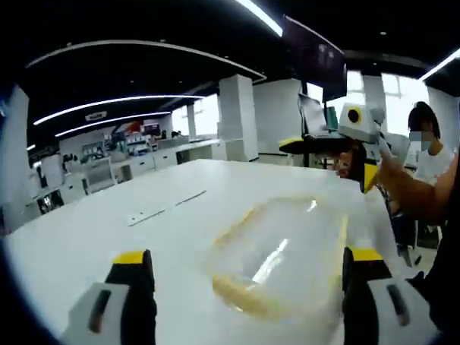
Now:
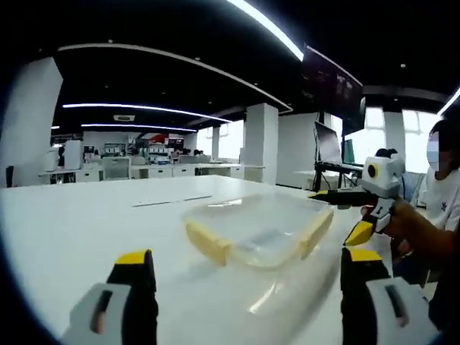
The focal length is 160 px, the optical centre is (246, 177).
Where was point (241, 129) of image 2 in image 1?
[216, 104]
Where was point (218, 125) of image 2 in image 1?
[192, 102]
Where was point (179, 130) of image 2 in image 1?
[153, 115]
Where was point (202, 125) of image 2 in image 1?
[175, 105]
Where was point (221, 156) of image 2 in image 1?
[199, 133]
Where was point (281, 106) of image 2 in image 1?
[254, 75]
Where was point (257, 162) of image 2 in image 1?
[237, 135]
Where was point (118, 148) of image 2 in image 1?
[95, 148]
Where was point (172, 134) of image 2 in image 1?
[147, 120]
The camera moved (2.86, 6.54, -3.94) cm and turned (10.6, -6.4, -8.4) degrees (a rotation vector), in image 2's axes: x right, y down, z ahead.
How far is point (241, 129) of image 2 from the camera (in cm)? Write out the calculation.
In image 1: (216, 104)
Lens distortion: too large to triangulate
Depth ≈ 564.1 cm
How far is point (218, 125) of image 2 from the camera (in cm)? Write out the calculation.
In image 1: (192, 102)
Lens distortion: too large to triangulate
Depth ≈ 590.5 cm
